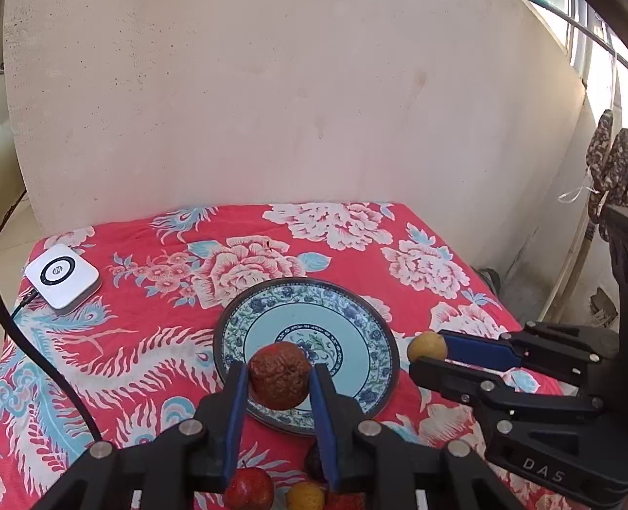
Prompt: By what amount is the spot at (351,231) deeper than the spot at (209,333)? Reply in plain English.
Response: Something like 17.1 centimeters.

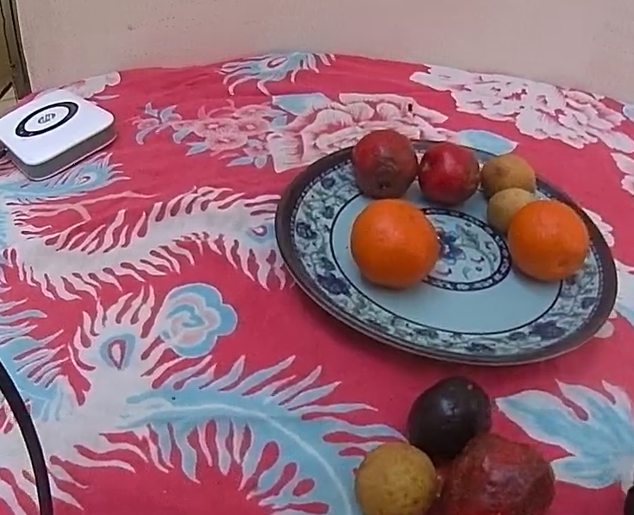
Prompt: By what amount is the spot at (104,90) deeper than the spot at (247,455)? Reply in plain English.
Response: Something like 20.5 centimeters.

